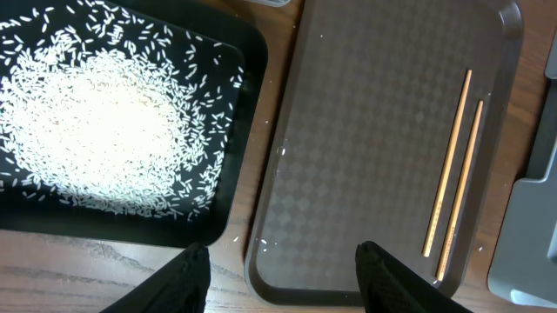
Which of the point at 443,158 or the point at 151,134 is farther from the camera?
the point at 443,158

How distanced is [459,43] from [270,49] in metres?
0.24

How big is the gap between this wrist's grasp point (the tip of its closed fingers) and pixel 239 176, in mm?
157

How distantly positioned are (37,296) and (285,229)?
0.707 feet

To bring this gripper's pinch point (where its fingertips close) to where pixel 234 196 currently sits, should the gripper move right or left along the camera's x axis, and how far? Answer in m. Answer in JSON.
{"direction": "left", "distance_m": 0.039}

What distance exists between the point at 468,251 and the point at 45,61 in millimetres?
494

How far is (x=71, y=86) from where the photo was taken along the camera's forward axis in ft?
0.71

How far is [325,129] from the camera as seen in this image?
0.966 feet

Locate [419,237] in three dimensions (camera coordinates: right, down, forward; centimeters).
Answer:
(17.5, 10.2, 35.5)

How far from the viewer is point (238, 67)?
0.26 metres

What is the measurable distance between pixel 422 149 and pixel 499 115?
0.13 m

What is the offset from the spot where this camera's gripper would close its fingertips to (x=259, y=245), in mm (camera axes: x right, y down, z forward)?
(-20, 55, 189)

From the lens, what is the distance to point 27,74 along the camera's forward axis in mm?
208

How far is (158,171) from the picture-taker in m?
0.24

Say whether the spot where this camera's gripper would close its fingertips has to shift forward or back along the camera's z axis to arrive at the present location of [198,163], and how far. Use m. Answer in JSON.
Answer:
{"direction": "forward", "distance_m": 0.161}

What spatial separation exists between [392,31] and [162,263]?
33.5 cm

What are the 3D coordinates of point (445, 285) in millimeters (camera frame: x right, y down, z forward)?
(218, 170, 371)

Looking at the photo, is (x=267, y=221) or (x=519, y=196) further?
(x=519, y=196)

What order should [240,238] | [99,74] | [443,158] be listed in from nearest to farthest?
[99,74]
[240,238]
[443,158]

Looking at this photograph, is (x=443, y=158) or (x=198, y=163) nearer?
(x=198, y=163)

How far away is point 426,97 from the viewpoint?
0.33 metres

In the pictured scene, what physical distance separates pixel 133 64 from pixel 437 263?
415 millimetres

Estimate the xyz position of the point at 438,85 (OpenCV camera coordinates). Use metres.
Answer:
(0.190, -0.086, 0.338)

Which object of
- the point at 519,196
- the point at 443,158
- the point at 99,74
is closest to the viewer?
the point at 99,74

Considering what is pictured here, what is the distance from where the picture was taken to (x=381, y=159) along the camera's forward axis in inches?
12.70

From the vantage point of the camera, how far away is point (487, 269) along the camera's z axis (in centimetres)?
40.6

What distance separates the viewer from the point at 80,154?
0.22 metres
